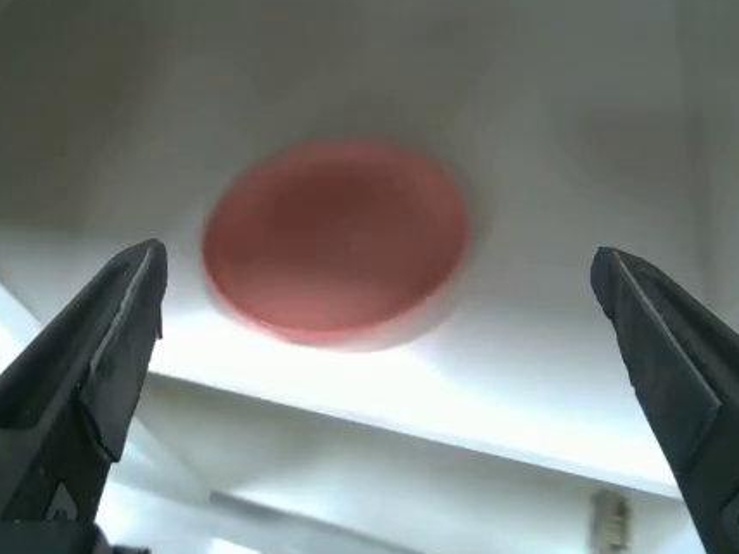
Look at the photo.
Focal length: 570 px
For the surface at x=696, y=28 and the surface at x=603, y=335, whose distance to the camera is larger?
the surface at x=696, y=28
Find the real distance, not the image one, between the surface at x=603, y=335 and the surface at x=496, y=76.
Around 26.0 centimetres.
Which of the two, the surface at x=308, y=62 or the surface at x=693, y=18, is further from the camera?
Looks like the surface at x=308, y=62.
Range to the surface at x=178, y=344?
Estimated at 33.6 centimetres.
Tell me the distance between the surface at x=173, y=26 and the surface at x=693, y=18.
Approximately 48.4 centimetres.
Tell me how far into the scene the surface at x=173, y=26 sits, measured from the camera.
58.2 centimetres or so.
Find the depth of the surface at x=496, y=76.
About 47.4 centimetres.
